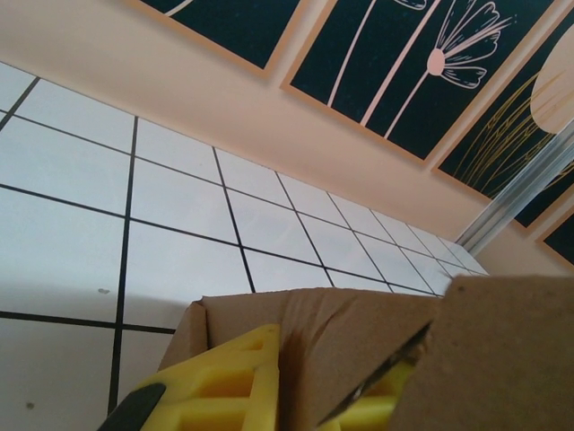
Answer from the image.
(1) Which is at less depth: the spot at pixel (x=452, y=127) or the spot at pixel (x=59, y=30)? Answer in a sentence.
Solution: For the spot at pixel (x=452, y=127) versus the spot at pixel (x=59, y=30), closer to the camera is the spot at pixel (x=59, y=30).
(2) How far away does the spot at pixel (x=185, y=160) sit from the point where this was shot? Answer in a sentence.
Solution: The estimated depth of the spot at pixel (x=185, y=160) from the camera is 0.396 meters.
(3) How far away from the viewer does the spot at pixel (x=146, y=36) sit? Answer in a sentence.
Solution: In this image, the depth of the spot at pixel (x=146, y=36) is roughly 0.408 meters.
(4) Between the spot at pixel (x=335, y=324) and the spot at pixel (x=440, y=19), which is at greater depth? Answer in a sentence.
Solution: Between the spot at pixel (x=335, y=324) and the spot at pixel (x=440, y=19), the object deeper in the scene is the spot at pixel (x=440, y=19).
